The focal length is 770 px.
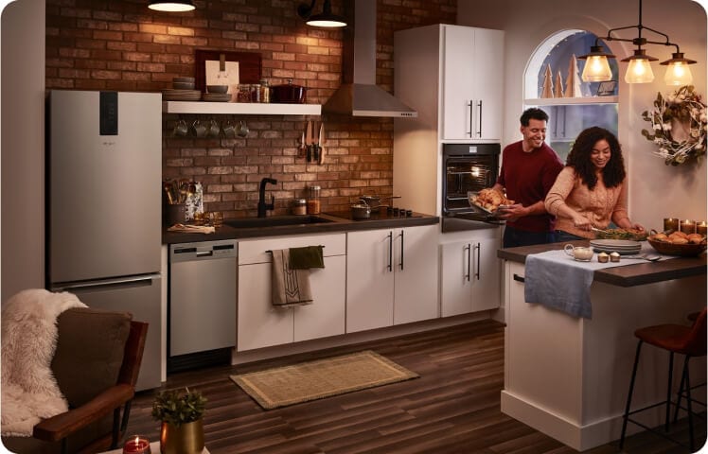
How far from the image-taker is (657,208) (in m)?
5.32

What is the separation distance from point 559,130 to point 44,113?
4.02 meters

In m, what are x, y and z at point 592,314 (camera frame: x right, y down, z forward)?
(1.24, 0.46, 4.00)

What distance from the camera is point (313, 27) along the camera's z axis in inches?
244

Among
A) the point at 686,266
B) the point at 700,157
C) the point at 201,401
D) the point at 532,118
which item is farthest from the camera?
the point at 532,118

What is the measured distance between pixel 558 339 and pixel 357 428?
48.0 inches

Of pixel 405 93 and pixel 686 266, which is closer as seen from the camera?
pixel 686 266

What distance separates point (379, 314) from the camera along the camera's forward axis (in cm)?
598

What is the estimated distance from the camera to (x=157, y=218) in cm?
482

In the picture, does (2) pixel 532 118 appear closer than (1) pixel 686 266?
No

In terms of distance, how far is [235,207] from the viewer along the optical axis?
5930 mm

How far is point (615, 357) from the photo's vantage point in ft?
13.6

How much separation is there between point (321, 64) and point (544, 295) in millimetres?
2991

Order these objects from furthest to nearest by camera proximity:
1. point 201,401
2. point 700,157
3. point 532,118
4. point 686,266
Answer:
point 532,118 → point 700,157 → point 686,266 → point 201,401

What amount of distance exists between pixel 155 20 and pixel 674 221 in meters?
3.74

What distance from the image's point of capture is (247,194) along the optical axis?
19.6 feet

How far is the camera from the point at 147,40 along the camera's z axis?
5.47 meters

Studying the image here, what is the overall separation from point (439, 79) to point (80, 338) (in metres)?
3.72

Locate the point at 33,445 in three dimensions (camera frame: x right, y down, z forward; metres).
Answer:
(-1.30, 0.88, 3.12)

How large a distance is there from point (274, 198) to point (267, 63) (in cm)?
105

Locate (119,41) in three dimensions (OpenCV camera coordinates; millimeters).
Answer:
(-1631, -1295, 5359)

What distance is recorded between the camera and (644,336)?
3.93 meters

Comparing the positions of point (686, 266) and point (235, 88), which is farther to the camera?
point (235, 88)
